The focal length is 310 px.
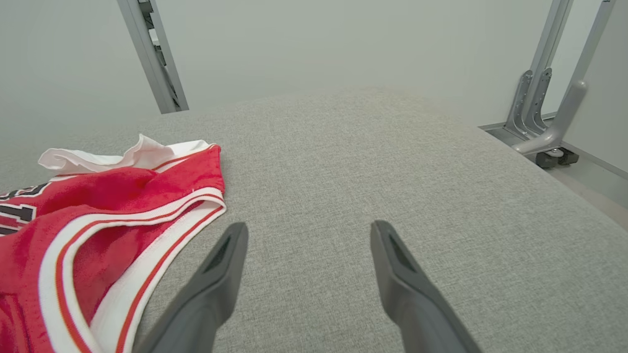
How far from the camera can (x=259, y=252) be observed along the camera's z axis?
0.684 ft

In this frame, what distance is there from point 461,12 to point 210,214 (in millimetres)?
715

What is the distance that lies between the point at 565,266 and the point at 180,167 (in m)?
0.299

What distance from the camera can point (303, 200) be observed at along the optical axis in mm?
247

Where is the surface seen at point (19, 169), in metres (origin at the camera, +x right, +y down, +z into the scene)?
(-0.302, -0.007, 0.291)

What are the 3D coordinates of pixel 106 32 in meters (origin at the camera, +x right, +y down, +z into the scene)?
(-0.345, -0.240, 0.484)

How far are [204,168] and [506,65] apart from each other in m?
0.857

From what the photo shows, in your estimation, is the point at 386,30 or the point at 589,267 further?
the point at 386,30

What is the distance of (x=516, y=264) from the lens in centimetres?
20.6

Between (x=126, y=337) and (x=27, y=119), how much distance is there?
0.575 m

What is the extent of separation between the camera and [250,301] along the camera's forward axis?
0.183 meters

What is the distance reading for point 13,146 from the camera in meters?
0.333

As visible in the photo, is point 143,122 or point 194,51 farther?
point 194,51

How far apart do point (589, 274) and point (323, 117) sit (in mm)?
274

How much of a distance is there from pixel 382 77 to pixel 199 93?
15.78 inches

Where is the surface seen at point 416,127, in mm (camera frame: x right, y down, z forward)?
(115, -55, 347)

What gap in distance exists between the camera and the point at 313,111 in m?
0.378

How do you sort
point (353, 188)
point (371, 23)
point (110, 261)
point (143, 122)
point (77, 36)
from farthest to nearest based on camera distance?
point (371, 23)
point (77, 36)
point (143, 122)
point (353, 188)
point (110, 261)

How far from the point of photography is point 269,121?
1.165 feet

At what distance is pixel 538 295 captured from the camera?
0.187 meters

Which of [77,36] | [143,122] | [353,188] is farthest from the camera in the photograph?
[77,36]

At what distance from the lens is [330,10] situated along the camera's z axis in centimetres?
57.9

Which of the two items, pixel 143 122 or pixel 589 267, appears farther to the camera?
pixel 143 122
